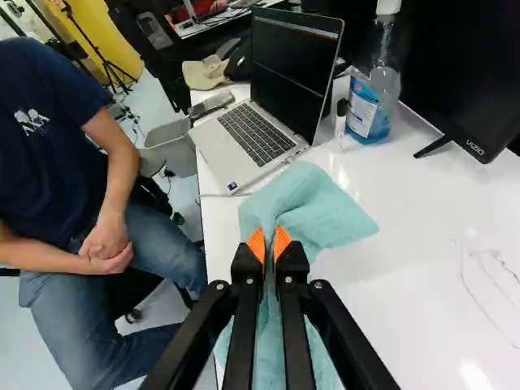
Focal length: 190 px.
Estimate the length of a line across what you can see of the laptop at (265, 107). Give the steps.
Physical size ≈ 36.1 cm
Edges: (224, 187), (313, 15)
Apparent size = sqrt((313 - 224)^2 + (187 - 15)^2) = 194 px
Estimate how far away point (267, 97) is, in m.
0.533
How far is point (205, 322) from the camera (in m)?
0.102
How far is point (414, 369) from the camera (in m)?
0.216
